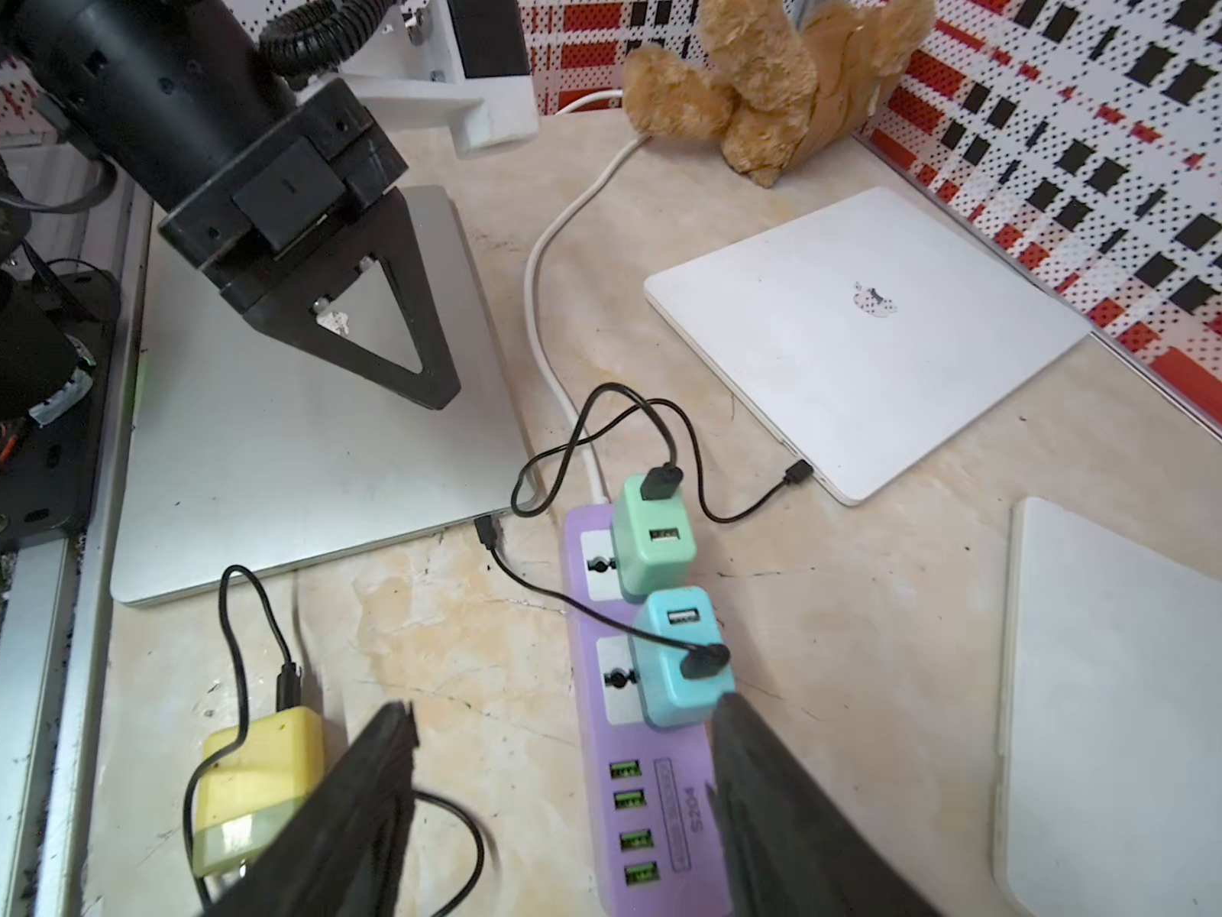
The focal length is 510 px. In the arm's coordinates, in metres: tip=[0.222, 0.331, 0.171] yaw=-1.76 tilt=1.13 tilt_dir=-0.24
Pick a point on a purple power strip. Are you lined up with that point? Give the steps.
Purple power strip: pixel (619, 740)
Going straight down, the gripper lands at: (518, 823)
Error right in the image ≈ 0.039 m
Error up in the image ≈ 0.025 m
Image right, in the arm's axes = (cos(yaw), sin(yaw)) = (cos(-1.76), sin(-1.76)) = (-0.188, -0.982)
Image up, in the arm's axes = (-sin(yaw), cos(yaw)) = (0.982, -0.188)
Move = error right × image right + error up × image up = 0.039 × (-0.188, -0.982) + 0.025 × (0.982, -0.188) = (0.017, -0.043) m
Target = tip + move = (0.222, 0.331) + (0.017, -0.043) = (0.239, 0.288) m
Length of the move = √(0.017² + (-0.043)²) = 0.046 m
Lined up (within 0.02 m)? 0.046 ≥ 0.02, so no
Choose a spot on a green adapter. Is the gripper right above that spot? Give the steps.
Green adapter: pixel (654, 549)
Going straight down, the gripper lands at: (518, 823)
Error right in the image ≈ 0.048 m
Error up in the image ≈ 0.081 m
Image right, in the arm's axes = (cos(yaw), sin(yaw)) = (cos(-1.76), sin(-1.76)) = (-0.188, -0.982)
Image up, in the arm's axes = (-sin(yaw), cos(yaw)) = (0.982, -0.188)
Move = error right × image right + error up × image up = 0.048 × (-0.188, -0.982) + 0.081 × (0.982, -0.188) = (0.071, -0.062) m
Target = tip + move = (0.222, 0.331) + (0.071, -0.062) = (0.293, 0.269) m
Length of the move = √(0.071² + (-0.062)²) = 0.094 m
Lined up (within 0.02 m)? 0.094 ≥ 0.02, so no
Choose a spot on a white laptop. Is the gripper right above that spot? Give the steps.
White laptop: pixel (864, 326)
Going straight down, the gripper lands at: (518, 823)
Error right in the image ≈ 0.247 m
Error up in the image ≈ 0.296 m
Image right, in the arm's axes = (cos(yaw), sin(yaw)) = (cos(-1.76), sin(-1.76)) = (-0.188, -0.982)
Image up, in the arm's axes = (-sin(yaw), cos(yaw)) = (0.982, -0.188)
Move = error right × image right + error up × image up = 0.247 × (-0.188, -0.982) + 0.296 × (0.982, -0.188) = (0.244, -0.298) m
Target = tip + move = (0.222, 0.331) + (0.244, -0.298) = (0.466, 0.033) m
Length of the move = √(0.244² + (-0.298)²) = 0.385 m
Lined up (within 0.02 m)? 0.385 ≥ 0.02, so no
